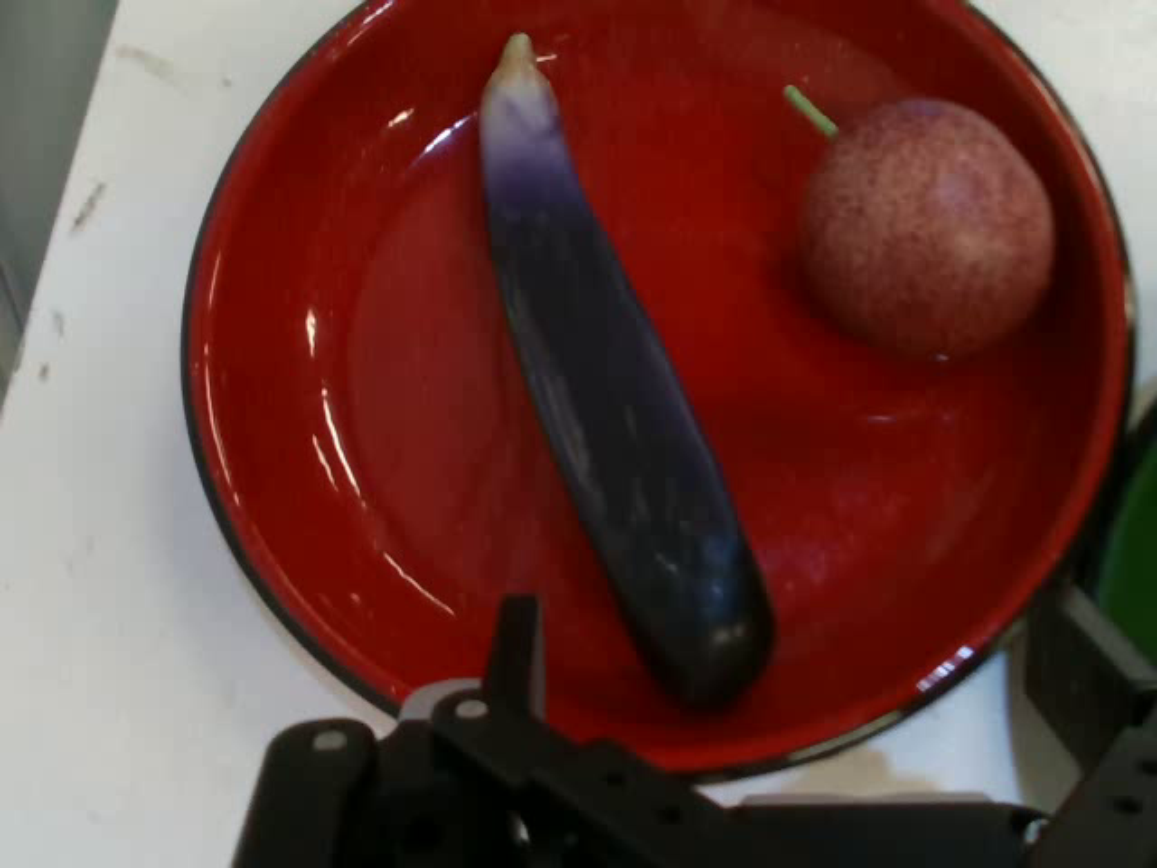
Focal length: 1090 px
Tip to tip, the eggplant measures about 178 mm.
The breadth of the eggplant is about 35 mm.
